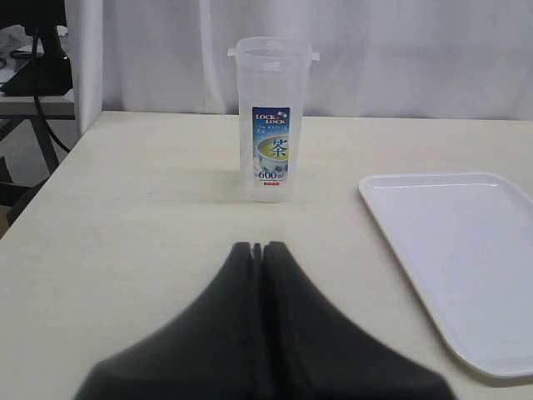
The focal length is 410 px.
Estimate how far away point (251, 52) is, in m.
0.435
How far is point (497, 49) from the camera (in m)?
0.634
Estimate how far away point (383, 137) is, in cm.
62.4
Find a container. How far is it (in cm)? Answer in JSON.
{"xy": [272, 64], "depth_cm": 38.0}
